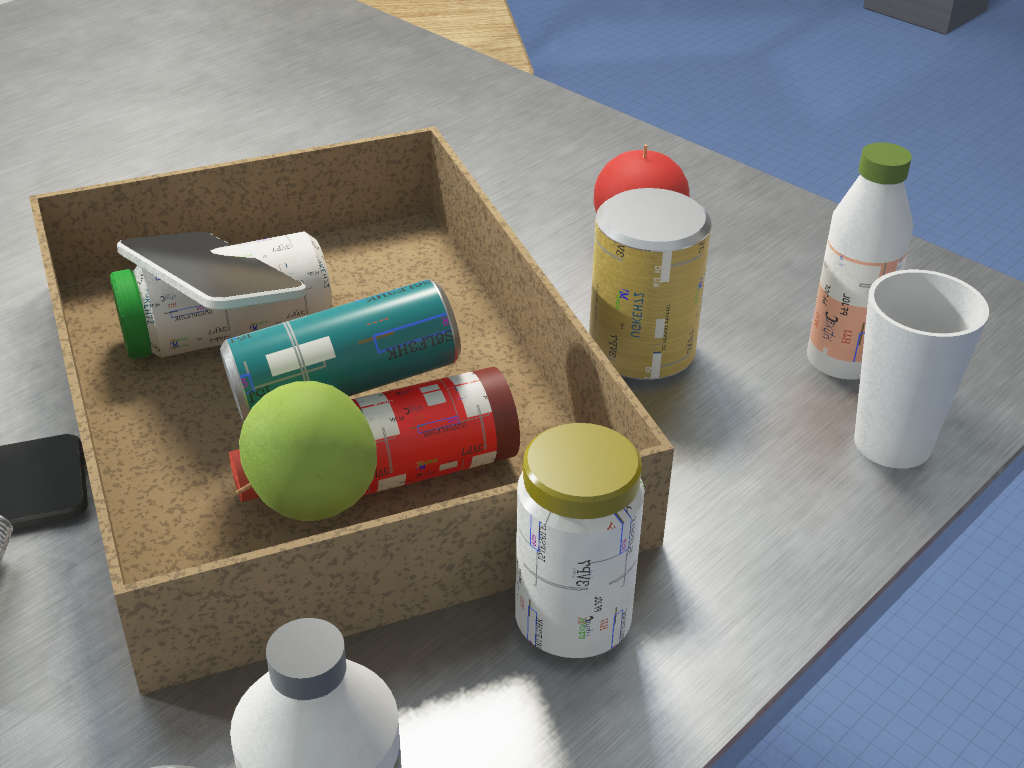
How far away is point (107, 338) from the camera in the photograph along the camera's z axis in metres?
0.91

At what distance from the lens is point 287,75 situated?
124.6 centimetres

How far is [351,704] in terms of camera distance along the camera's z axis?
1.698 feet

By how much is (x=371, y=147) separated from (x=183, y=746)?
0.50 m

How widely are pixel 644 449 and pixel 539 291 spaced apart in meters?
0.17

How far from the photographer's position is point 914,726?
1.54m

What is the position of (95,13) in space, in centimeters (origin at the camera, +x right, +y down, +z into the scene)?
(-42.8, -38.1, 135.5)

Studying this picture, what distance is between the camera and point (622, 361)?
2.875 ft

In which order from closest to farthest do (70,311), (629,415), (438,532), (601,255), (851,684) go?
(438,532)
(629,415)
(601,255)
(70,311)
(851,684)

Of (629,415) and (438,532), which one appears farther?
(629,415)

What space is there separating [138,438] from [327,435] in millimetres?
207

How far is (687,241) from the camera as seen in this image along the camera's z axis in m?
0.82

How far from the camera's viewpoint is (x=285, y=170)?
97.8 centimetres

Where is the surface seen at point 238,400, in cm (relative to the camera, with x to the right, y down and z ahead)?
(-15.5, 0.9, 74.6)

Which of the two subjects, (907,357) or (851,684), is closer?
(907,357)

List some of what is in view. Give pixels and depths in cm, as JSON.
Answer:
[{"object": "bottle", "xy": [860, 257], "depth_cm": 83.2}, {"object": "can", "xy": [649, 281], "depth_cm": 83.2}]

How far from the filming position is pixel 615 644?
0.70 meters

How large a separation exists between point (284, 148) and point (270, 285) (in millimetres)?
343
